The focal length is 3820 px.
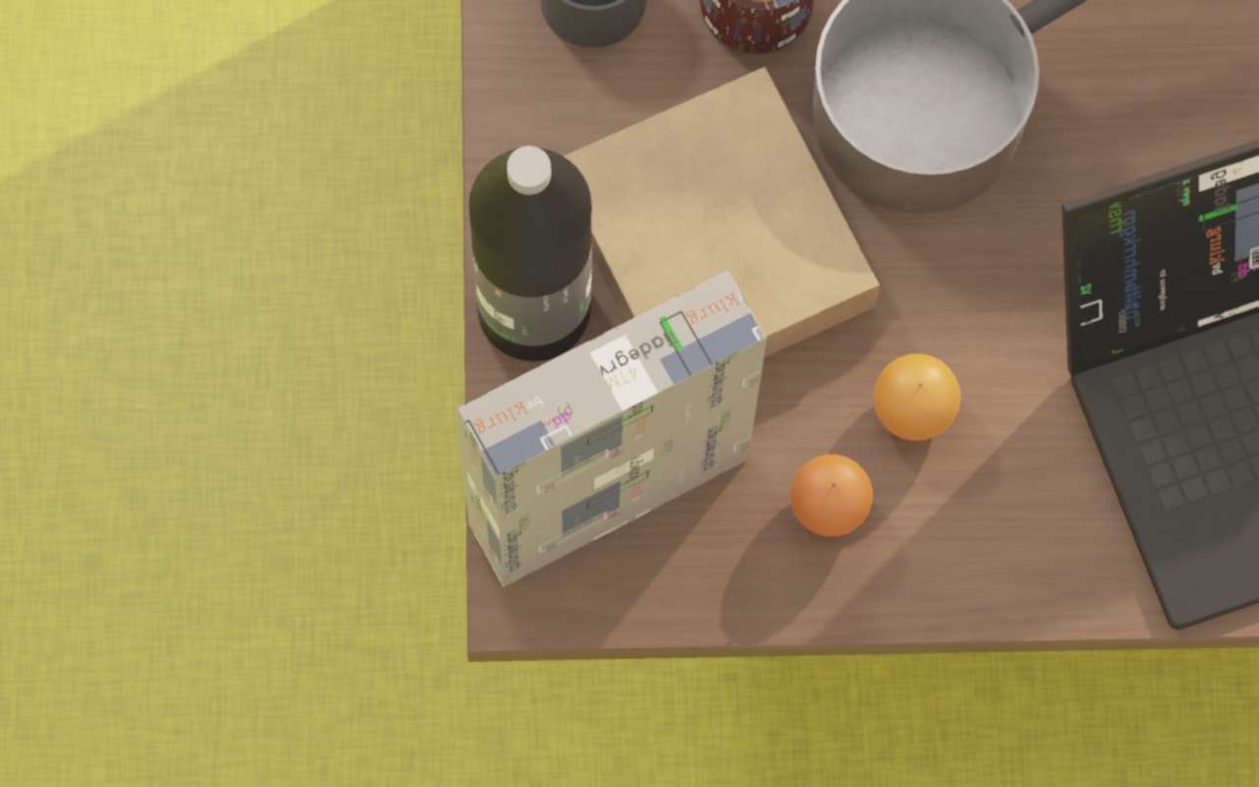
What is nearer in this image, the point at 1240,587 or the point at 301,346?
the point at 1240,587

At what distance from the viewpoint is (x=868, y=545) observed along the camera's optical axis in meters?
2.90

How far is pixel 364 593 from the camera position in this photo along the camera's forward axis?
11.598ft

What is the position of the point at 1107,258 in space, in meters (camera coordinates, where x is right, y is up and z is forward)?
(0.354, 0.100, 2.831)

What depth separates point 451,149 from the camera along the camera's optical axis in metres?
3.66

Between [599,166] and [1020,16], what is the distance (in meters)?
0.34

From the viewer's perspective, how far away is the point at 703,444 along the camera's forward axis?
2803 mm

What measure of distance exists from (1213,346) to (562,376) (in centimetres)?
58.9

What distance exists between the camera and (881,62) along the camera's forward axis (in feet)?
9.88

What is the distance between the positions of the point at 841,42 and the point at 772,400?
0.29 metres

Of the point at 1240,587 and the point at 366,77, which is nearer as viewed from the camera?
the point at 1240,587

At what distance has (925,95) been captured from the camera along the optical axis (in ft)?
9.85

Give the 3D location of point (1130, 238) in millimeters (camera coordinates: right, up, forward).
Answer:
(370, 114, 2822)

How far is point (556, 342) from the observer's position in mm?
2906

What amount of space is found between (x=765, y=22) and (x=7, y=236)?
0.99 meters

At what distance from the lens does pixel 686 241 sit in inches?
114.66
